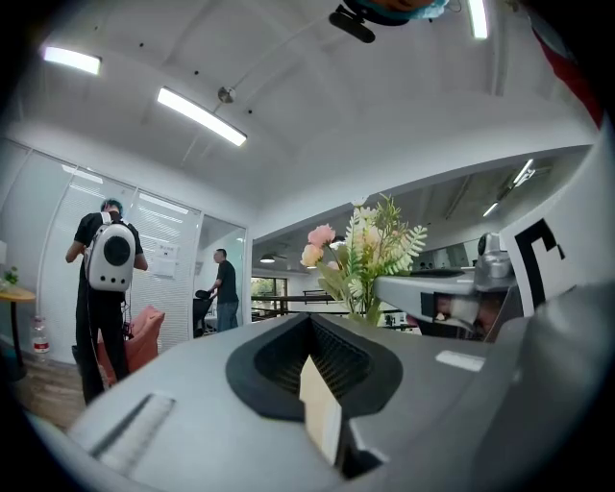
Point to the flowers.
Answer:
[370, 245]

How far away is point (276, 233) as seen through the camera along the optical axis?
108.43 inches

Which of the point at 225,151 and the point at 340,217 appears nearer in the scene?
the point at 225,151

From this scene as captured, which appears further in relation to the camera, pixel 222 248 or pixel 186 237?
pixel 222 248

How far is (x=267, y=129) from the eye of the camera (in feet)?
6.954

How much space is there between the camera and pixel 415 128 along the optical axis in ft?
4.755

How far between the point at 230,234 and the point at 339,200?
83.93 inches

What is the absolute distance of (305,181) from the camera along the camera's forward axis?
97.03 inches

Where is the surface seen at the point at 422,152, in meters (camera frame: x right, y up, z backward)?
(1.482, 1.183, -1.389)

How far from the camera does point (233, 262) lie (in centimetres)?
265.8

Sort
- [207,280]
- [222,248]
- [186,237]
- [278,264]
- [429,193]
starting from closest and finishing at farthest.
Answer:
[186,237], [207,280], [222,248], [429,193], [278,264]

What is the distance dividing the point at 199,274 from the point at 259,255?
10.860 ft

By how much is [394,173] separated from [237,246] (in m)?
2.916

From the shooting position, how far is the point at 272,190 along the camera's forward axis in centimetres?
297.9

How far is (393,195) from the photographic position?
170.9 cm

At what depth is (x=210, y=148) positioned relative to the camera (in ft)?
6.852

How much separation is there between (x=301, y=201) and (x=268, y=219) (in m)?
0.831

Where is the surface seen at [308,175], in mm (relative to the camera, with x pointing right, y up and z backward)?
(33, 1220, -2430)
